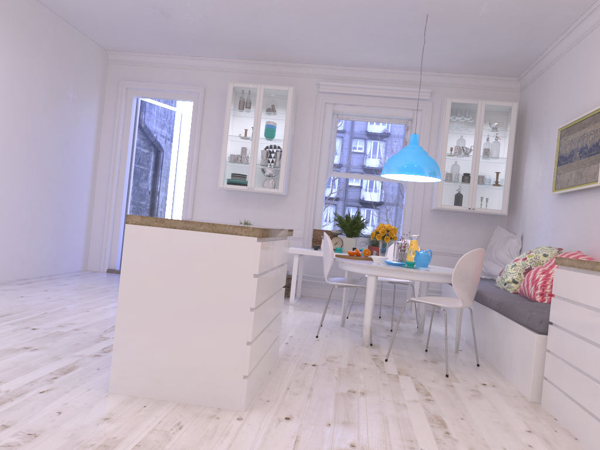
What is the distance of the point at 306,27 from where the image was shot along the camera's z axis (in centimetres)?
540

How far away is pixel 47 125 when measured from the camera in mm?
5782

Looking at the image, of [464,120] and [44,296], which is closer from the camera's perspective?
[44,296]

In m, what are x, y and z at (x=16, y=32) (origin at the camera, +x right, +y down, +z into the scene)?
(-2.80, -1.90, 5.13)

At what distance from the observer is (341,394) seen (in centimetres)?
276

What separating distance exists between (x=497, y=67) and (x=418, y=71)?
92 cm

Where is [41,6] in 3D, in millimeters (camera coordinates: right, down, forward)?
(-2723, -2297, 5469)

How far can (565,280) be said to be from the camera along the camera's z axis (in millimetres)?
2775

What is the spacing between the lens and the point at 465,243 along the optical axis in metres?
6.42

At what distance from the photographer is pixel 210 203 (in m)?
6.78

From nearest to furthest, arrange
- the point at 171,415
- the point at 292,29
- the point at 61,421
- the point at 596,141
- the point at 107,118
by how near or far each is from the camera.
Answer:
the point at 61,421 → the point at 171,415 → the point at 596,141 → the point at 292,29 → the point at 107,118

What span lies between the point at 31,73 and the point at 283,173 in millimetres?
2899

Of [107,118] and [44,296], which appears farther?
[107,118]

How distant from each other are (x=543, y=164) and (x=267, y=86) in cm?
324

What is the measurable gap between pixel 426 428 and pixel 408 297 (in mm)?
3834

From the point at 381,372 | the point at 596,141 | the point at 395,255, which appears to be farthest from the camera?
the point at 395,255

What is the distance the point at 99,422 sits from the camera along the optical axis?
6.87 feet

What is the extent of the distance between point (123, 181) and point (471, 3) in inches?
188

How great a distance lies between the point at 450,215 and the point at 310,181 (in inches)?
70.5

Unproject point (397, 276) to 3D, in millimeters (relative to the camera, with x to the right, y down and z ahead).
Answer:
(729, 388, 3884)

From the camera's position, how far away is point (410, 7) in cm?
468

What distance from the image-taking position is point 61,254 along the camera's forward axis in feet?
20.7
